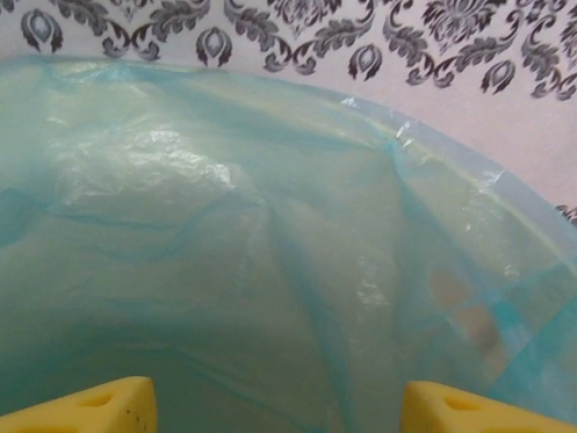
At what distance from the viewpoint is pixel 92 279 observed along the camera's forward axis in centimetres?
20.0

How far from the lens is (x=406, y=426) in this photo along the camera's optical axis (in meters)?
0.091

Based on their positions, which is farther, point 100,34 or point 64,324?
point 64,324

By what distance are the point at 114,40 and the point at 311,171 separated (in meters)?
0.094

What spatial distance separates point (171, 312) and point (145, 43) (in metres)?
0.119

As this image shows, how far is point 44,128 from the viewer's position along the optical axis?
0.173 m

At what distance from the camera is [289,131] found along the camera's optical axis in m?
0.192

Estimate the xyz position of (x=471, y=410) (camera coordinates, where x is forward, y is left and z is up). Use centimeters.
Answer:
(7.6, -3.1, -3.3)

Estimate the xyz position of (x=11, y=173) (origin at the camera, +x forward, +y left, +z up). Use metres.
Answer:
(0.172, 0.106, 0.017)

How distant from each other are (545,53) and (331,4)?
3.69 inches

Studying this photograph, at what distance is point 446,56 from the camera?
0.186 meters

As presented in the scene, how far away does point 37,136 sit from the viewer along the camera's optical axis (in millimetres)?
172

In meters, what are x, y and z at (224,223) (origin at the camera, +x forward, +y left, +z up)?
(0.208, 0.029, -0.003)

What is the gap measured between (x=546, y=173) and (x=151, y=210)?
0.659ft

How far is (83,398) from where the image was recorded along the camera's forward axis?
0.078 metres

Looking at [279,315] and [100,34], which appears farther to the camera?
[279,315]

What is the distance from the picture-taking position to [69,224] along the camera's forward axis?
0.619 feet

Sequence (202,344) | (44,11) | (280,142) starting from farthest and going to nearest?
(202,344)
(280,142)
(44,11)

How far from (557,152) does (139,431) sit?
233 millimetres

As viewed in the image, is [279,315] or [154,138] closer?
[154,138]

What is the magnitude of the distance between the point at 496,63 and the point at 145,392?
18.2 cm

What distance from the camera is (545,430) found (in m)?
0.070

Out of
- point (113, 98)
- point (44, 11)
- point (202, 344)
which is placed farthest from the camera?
point (202, 344)
